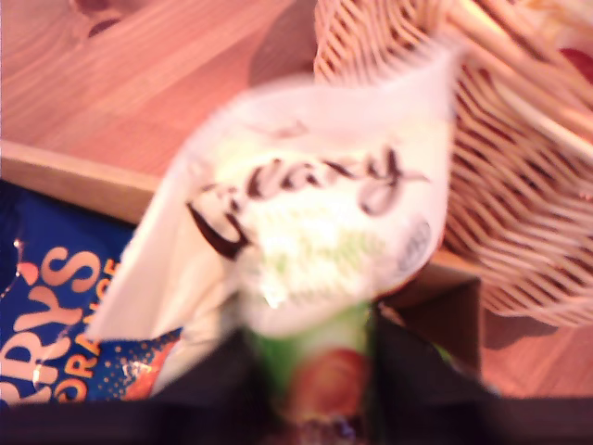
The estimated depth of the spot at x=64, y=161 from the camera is 12 centimetres.
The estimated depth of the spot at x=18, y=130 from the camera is 19 centimetres.
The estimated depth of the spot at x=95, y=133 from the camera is 19 centimetres.
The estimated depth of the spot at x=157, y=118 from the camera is 20 centimetres.
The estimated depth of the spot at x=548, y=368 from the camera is 20 centimetres.
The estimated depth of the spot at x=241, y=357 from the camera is 10 centimetres.
